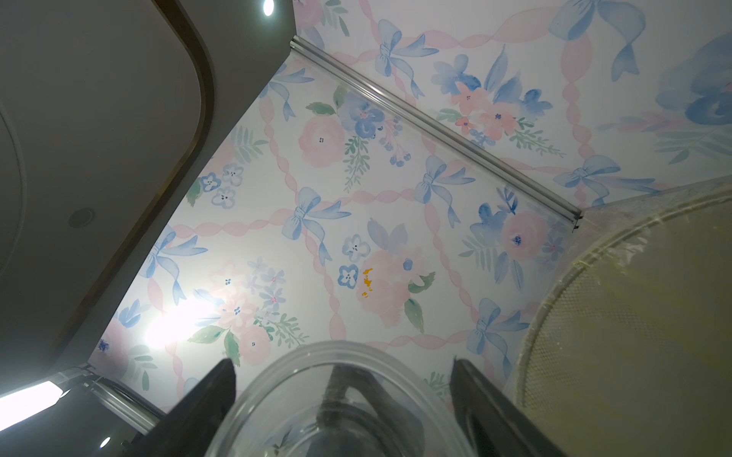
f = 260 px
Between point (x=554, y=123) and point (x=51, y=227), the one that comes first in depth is point (x=554, y=123).
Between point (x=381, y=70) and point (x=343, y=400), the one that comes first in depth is point (x=343, y=400).
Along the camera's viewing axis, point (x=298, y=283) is 66.8 cm out.
